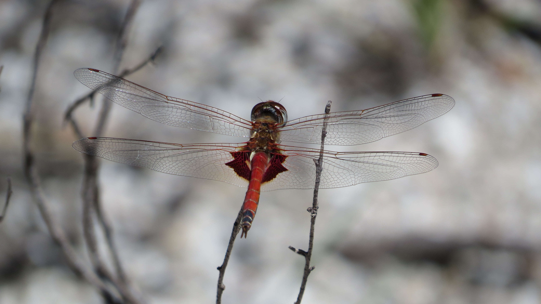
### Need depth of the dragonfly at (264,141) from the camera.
0.095 meters

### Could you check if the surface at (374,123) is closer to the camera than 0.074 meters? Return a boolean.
false

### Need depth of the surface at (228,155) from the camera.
0.095 meters

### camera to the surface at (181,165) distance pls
0.095 meters

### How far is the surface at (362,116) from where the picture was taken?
0.097 meters

